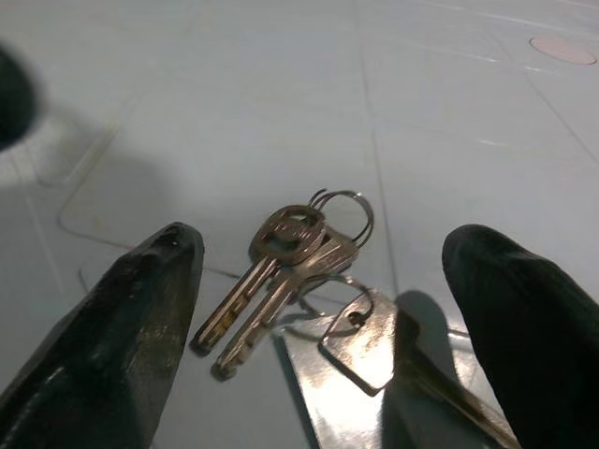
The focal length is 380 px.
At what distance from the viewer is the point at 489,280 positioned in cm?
8.0

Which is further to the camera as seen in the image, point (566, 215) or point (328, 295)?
point (566, 215)

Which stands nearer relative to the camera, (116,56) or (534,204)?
(534,204)

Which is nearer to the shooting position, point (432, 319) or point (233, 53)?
point (432, 319)

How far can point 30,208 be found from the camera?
0.391 ft

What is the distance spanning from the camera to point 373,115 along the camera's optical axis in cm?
18.0

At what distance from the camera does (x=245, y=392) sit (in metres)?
0.09

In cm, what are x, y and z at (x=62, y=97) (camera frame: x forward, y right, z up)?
(16.1, -10.1, 5.2)

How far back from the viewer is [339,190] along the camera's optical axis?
0.14m

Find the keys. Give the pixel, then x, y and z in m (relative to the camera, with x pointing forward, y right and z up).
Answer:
[285,271], at (0.111, -0.005, -0.015)

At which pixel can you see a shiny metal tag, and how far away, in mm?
[365,351], 97 mm

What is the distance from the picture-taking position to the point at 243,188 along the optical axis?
135mm

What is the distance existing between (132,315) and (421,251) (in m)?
0.09

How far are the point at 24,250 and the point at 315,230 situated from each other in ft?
0.27

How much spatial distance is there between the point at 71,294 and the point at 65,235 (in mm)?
22

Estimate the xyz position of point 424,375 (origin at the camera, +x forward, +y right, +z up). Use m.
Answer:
(0.095, 0.030, -0.038)

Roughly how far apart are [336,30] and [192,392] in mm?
228

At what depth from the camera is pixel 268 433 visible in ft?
0.27

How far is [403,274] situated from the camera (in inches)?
4.61
